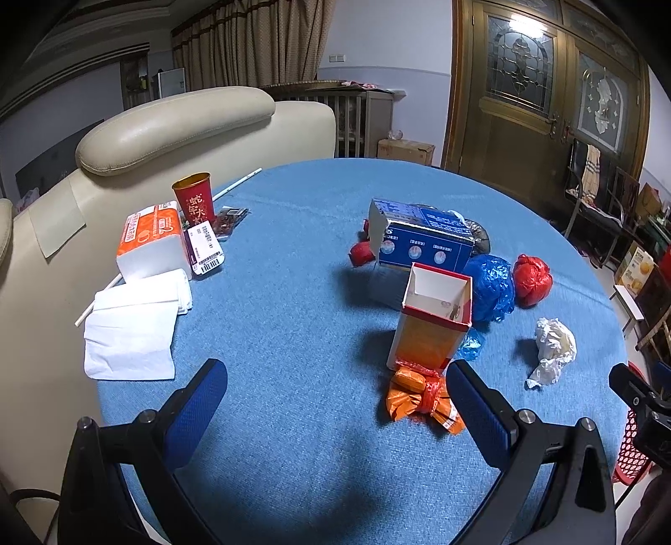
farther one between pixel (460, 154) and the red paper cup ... Pixel (460, 154)
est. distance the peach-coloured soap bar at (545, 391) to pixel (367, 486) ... No peach-coloured soap bar in this image
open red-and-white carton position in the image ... (434, 323)
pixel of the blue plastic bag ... (491, 287)
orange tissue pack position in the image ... (149, 239)
